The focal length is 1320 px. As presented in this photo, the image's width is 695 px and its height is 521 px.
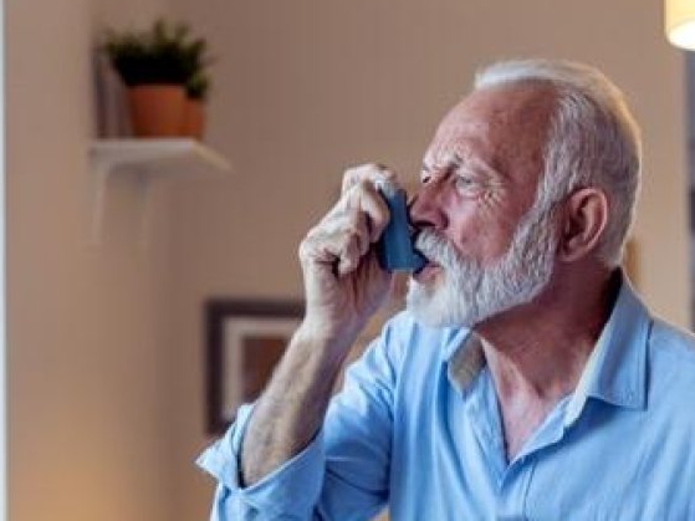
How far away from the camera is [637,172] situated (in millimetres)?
1289

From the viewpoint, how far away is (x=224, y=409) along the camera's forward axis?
9.70 feet

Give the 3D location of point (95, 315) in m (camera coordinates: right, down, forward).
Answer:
(-0.44, 0.10, 2.29)

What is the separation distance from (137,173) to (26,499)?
0.85 meters

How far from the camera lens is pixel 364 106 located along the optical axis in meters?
2.96

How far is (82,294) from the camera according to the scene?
2.20 m

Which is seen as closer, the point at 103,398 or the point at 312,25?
the point at 103,398

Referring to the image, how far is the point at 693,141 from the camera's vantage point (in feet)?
16.4

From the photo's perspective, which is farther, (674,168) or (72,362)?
(674,168)

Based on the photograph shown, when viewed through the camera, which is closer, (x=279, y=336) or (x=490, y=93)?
(x=490, y=93)

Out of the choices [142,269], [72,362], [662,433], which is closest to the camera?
[662,433]

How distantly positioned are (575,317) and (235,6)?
187 cm

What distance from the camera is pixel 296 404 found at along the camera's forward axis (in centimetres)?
124

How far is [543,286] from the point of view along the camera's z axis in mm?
1240

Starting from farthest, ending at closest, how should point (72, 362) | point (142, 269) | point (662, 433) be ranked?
1. point (142, 269)
2. point (72, 362)
3. point (662, 433)

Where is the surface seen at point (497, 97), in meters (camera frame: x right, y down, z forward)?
(0.14, -0.15, 1.26)

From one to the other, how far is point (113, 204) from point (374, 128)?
75 cm

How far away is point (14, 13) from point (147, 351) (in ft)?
3.33

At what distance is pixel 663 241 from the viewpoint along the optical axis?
290 centimetres

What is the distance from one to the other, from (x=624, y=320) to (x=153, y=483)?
5.61 feet

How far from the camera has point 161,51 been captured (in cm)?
232

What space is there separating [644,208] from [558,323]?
5.59ft

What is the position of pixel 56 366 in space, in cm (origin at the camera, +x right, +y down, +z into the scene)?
(-46, 17, 206)
